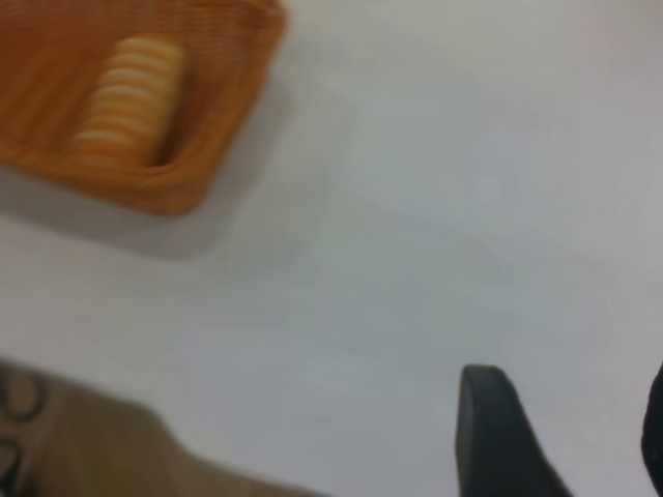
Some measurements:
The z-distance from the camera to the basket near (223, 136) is 17 inches.
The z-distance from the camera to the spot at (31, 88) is 21 inches.
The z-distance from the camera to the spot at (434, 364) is 18 inches.
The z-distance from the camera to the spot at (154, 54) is 20 inches.
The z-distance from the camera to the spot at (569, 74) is 23 inches.
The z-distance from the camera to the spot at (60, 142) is 20 inches.
